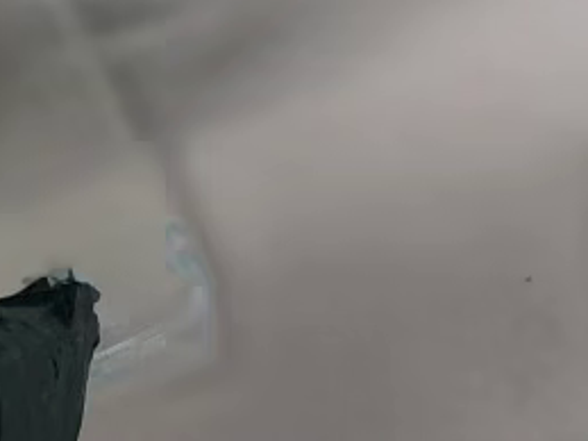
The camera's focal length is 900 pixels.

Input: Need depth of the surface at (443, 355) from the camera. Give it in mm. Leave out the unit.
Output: 179
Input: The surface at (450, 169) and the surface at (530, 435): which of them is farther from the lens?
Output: surface at (450, 169)
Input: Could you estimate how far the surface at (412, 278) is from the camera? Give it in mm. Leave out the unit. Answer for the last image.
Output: 188
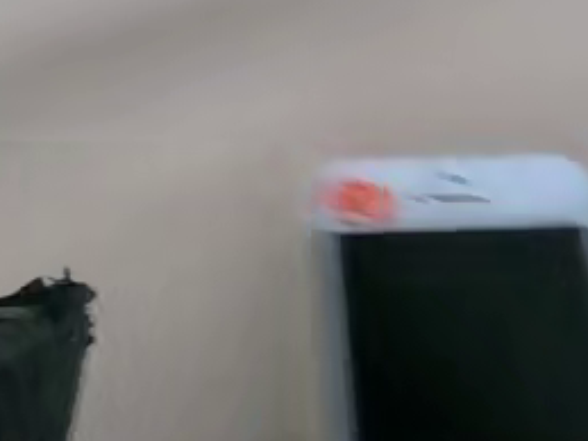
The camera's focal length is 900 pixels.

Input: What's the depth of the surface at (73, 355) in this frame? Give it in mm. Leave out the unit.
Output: 95
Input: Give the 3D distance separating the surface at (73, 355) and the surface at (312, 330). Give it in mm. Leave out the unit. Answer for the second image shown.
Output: 61
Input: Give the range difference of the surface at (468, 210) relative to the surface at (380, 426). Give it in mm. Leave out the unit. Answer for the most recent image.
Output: 25
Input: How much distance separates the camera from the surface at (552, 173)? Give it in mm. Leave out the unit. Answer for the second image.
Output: 168
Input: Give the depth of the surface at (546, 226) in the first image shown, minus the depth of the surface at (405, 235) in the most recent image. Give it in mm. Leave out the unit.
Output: 44
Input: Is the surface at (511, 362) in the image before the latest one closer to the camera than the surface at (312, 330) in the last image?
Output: No.
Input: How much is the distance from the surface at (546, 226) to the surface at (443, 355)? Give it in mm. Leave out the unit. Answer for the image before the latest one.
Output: 41
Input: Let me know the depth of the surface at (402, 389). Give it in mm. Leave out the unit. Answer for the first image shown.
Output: 173
